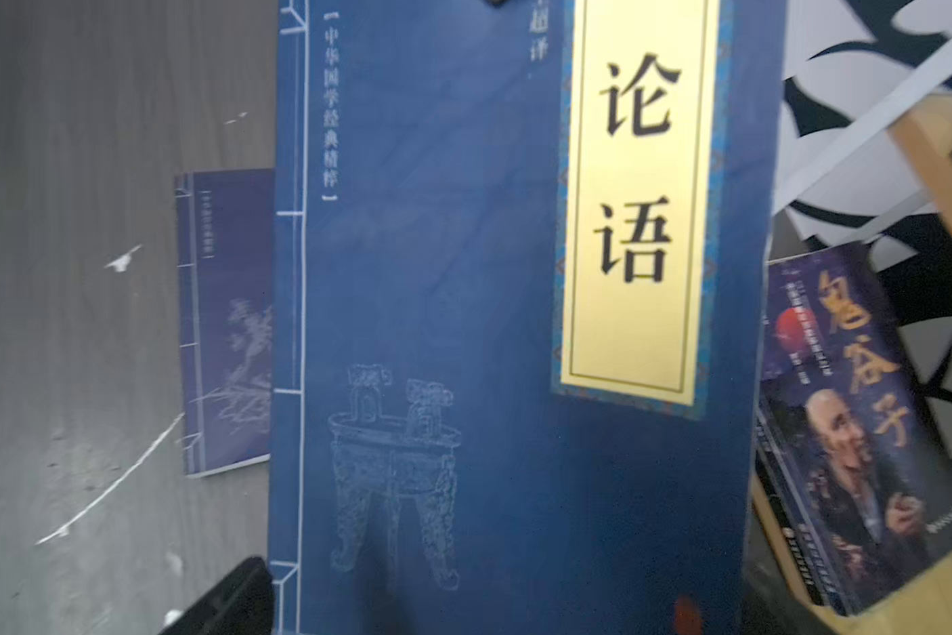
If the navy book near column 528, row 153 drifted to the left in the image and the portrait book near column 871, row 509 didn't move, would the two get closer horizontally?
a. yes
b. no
b
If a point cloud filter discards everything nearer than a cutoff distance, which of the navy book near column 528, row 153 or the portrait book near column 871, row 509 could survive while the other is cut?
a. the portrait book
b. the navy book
a
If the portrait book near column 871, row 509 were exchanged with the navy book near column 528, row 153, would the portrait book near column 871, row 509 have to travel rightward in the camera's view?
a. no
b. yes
a
